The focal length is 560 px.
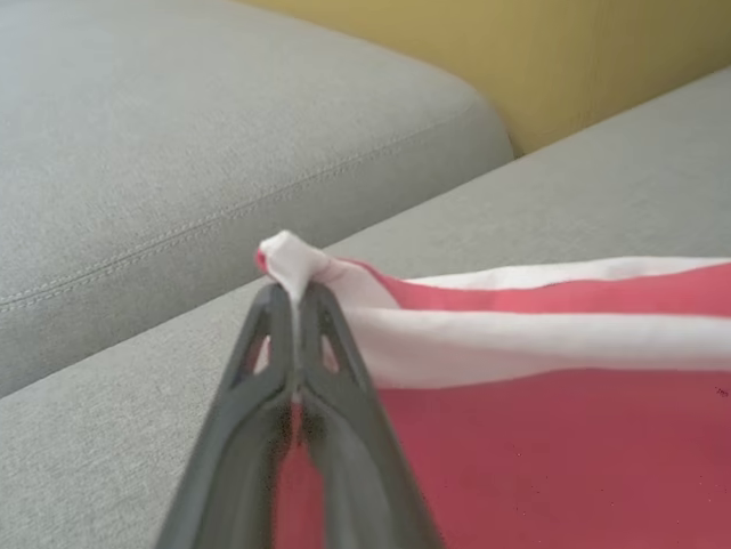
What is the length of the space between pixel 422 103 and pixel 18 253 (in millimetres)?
378

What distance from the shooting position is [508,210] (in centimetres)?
33.4

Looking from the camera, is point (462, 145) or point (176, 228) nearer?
point (176, 228)

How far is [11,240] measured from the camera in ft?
1.29

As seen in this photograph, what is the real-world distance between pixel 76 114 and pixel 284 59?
0.23 metres

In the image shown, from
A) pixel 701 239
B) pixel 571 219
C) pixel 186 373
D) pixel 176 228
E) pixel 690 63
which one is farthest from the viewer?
pixel 690 63

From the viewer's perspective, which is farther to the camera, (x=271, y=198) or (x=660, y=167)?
(x=271, y=198)

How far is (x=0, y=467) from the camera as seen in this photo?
0.22 m

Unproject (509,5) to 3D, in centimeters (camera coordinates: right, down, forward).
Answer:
(14.2, -26.8, 56.3)

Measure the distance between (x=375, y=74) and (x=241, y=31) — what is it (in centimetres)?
25.0

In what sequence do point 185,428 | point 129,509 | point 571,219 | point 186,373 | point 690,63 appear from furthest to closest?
1. point 690,63
2. point 571,219
3. point 186,373
4. point 185,428
5. point 129,509

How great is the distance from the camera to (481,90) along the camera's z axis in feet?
2.09

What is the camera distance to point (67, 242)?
391mm

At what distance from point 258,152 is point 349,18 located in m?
0.41

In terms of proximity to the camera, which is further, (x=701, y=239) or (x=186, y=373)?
(x=701, y=239)

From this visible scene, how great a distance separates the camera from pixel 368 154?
0.49 metres

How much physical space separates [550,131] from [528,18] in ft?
0.38

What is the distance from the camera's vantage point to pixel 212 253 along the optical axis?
42.6cm

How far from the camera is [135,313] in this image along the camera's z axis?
0.40 meters

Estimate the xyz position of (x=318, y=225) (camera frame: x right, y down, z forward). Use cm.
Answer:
(-4.0, -4.1, 46.7)

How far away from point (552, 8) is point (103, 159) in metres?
0.43

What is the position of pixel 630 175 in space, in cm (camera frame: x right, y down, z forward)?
(15.6, -6.0, 35.0)

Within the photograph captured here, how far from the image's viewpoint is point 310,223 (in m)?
0.46
